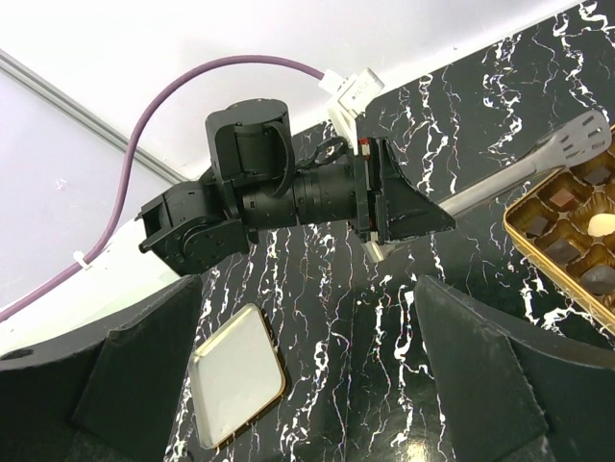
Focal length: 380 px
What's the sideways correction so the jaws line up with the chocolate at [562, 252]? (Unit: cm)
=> Right: 27.7 centimetres.
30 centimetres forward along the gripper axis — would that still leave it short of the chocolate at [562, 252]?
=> No.
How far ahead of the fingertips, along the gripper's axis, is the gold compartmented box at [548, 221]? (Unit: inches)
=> ~8.2 inches.
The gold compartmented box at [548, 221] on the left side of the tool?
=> No.
